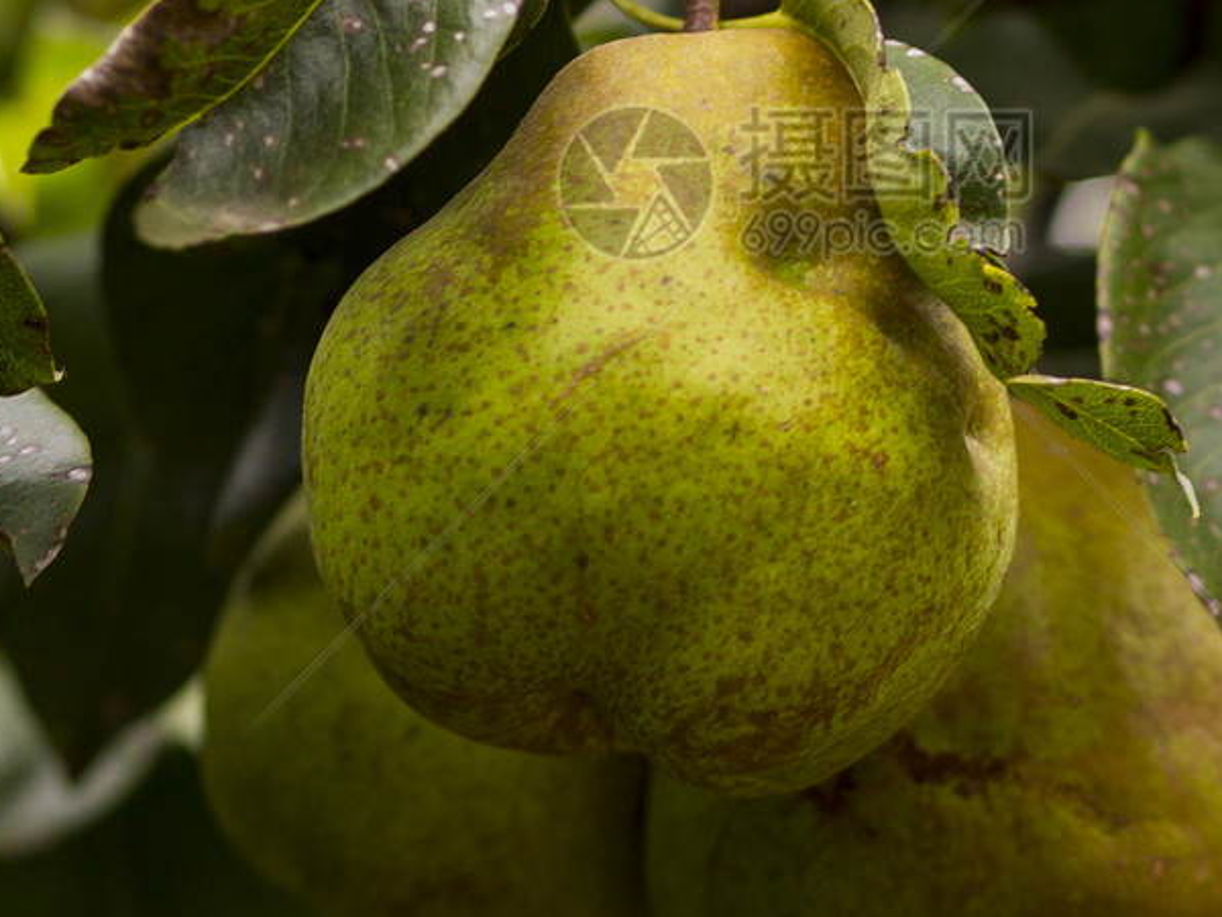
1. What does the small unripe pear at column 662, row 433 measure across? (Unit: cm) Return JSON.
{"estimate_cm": 6.6}
